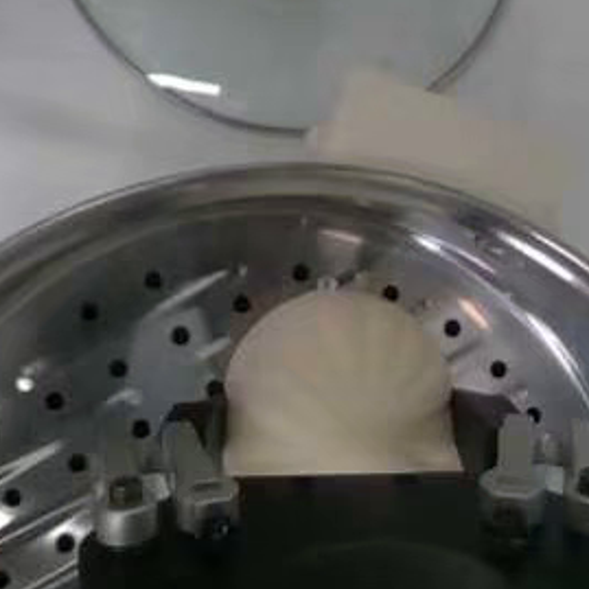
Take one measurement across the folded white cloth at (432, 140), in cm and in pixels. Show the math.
True size ≈ 8.0 cm
Endpoints: (333, 110), (567, 182)
Apparent size = √((567 - 333)² + (182 - 110)²) = 245 px
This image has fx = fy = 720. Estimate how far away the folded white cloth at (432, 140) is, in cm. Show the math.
Distance from the camera = focal length · true size / apparent size = 720 · 8.0 / 245 = 23.5 cm
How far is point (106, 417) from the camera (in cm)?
25.7
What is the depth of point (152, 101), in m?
0.412
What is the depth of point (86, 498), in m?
0.254
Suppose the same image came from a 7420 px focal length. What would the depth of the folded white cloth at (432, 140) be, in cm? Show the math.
Distance from the camera = focal length · true size / apparent size = 7420 · 8.0 / 245 = 242.3 cm
